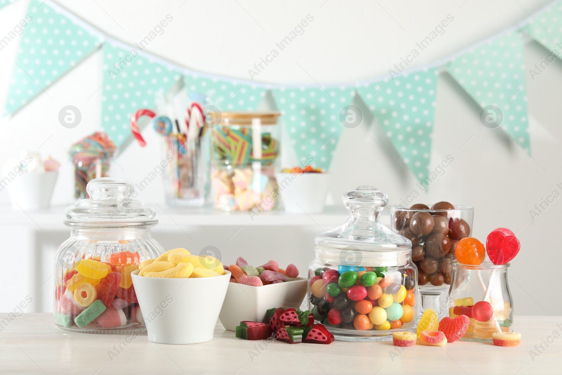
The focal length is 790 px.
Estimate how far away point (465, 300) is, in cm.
88.7
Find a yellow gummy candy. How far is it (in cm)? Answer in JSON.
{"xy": [174, 271], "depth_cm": 84.4}
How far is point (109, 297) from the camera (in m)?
0.885
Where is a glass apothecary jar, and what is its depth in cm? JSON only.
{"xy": [103, 259], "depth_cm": 90.6}
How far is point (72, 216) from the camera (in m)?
0.915
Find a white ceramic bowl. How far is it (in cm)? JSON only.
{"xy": [180, 307], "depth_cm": 85.0}
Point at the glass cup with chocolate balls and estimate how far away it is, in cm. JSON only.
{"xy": [432, 245], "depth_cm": 93.6}
